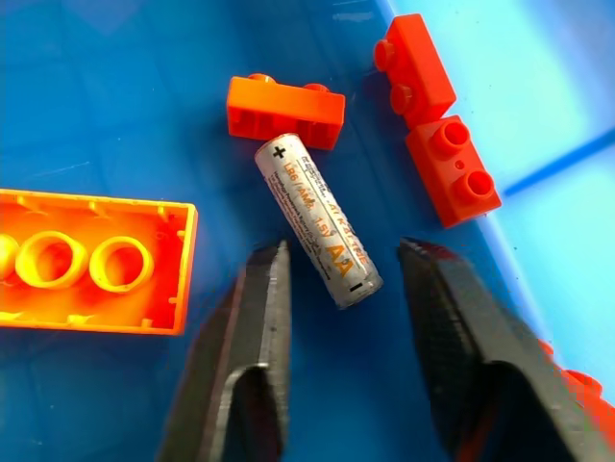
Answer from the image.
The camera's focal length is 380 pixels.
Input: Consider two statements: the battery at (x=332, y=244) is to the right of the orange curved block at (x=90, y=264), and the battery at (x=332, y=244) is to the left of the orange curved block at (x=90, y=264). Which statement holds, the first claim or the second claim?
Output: the first claim
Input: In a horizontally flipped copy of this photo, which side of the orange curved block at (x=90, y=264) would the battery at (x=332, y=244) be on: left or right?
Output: left
